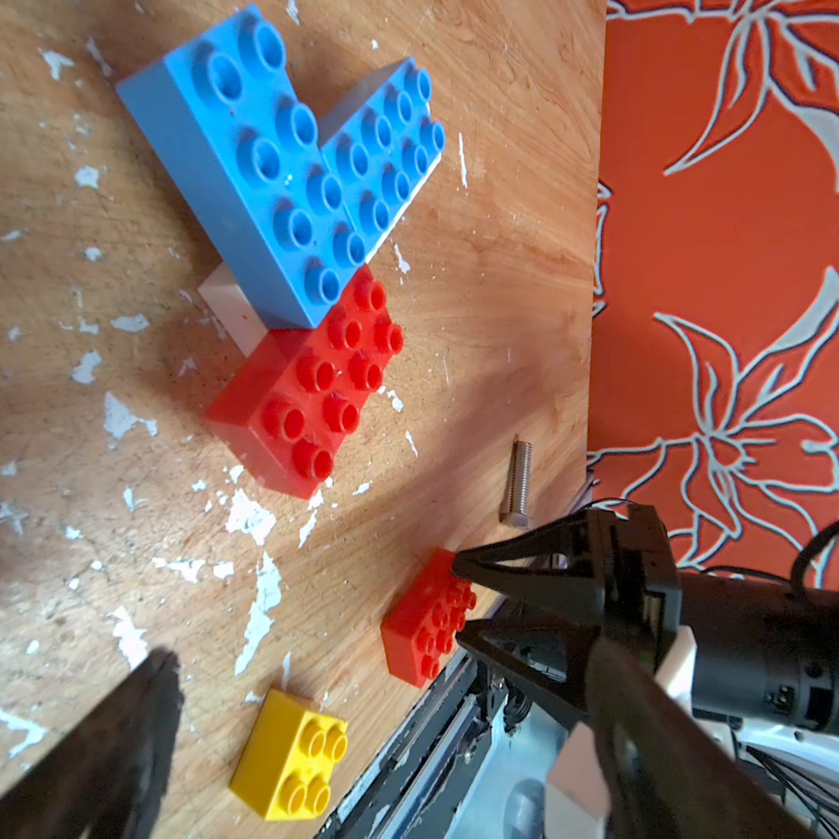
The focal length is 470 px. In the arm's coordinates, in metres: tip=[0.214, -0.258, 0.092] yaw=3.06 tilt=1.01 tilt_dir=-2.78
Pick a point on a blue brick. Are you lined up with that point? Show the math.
Blue brick: pixel (226, 124)
Where the gripper would land if lowered straight down: (158, 577)
Error right in the picture ~ -0.004 m
Error up in the picture ~ 0.106 m
Picture right, in the arm's axes = (cos(yaw), sin(yaw)) = (cos(3.06), sin(3.06)) = (-0.997, 0.082)
Picture up, in the arm's axes = (-sin(yaw), cos(yaw)) = (-0.082, -0.997)
Move = error right * picture right + error up * picture up = -0.004 * (-0.997, 0.082) + 0.106 * (-0.082, -0.997) = (-0.005, -0.106) m
Target = tip + move = (0.214, -0.258) + (-0.005, -0.106) = (0.209, -0.364) m
Distance to move = sqrt((-0.005)**2 + (-0.106)**2) = 0.106 m
Lined up (within 0.02 m)? 0.106 >= 0.02, so no
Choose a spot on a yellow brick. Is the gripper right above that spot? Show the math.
Yellow brick: pixel (296, 744)
Where the gripper would land if lowered straight down: (158, 577)
Error right in the picture ~ 0.038 m
Error up in the picture ~ -0.066 m
Picture right, in the arm's axes = (cos(yaw), sin(yaw)) = (cos(3.06), sin(3.06)) = (-0.997, 0.082)
Picture up, in the arm's axes = (-sin(yaw), cos(yaw)) = (-0.082, -0.997)
Move = error right * picture right + error up * picture up = 0.038 * (-0.997, 0.082) + (-0.066) * (-0.082, -0.997) = (-0.032, 0.069) m
Target = tip + move = (0.214, -0.258) + (-0.032, 0.069) = (0.182, -0.189) m
Distance to move = sqrt((-0.032)**2 + 0.069**2) = 0.076 m
Lined up (within 0.02 m)? 0.076 >= 0.02, so no
